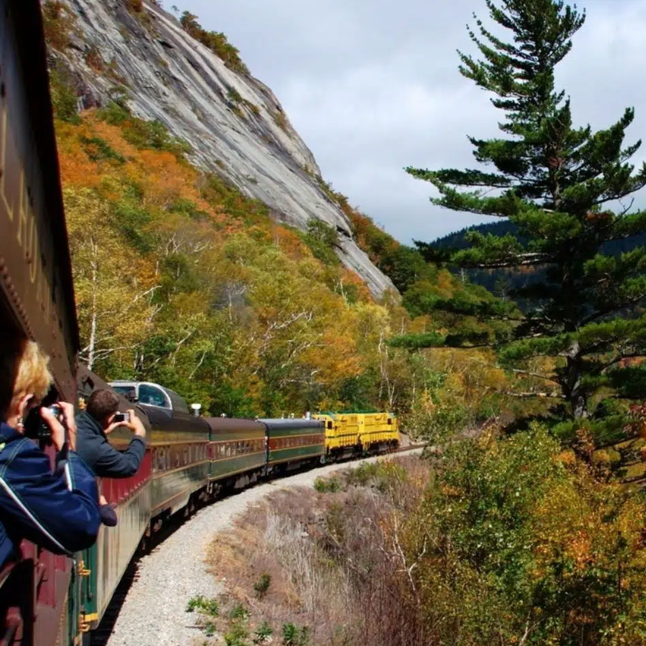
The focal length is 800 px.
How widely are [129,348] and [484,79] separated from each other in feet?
50.0

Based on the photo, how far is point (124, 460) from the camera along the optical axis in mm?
3839

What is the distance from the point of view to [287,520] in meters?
20.5

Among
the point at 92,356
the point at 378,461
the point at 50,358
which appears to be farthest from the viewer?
the point at 378,461

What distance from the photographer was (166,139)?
67.0m

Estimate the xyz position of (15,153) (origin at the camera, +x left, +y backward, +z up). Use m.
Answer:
(0.83, -2.15, 0.46)

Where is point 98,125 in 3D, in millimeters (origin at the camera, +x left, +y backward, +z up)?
(17415, -62053, 15354)

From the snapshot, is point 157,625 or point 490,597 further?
point 490,597

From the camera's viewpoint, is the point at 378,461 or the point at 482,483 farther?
the point at 378,461

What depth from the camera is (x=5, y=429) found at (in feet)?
6.91

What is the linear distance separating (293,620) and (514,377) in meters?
17.4

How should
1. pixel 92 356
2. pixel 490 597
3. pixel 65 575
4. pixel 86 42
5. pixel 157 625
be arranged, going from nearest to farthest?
pixel 65 575 < pixel 157 625 < pixel 490 597 < pixel 92 356 < pixel 86 42

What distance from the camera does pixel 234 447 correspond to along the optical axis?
73.8ft

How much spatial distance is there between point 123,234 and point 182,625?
94.4ft

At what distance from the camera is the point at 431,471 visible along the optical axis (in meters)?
22.0

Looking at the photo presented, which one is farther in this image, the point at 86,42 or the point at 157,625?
the point at 86,42

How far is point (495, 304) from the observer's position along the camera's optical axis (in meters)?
26.3

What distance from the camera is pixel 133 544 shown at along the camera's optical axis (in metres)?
10.1

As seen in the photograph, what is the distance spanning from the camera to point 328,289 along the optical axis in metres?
62.6

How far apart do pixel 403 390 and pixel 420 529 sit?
1714 inches

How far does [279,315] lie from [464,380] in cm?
2470

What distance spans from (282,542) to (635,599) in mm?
7232

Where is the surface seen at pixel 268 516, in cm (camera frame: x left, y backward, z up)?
(136, -1996, -477)
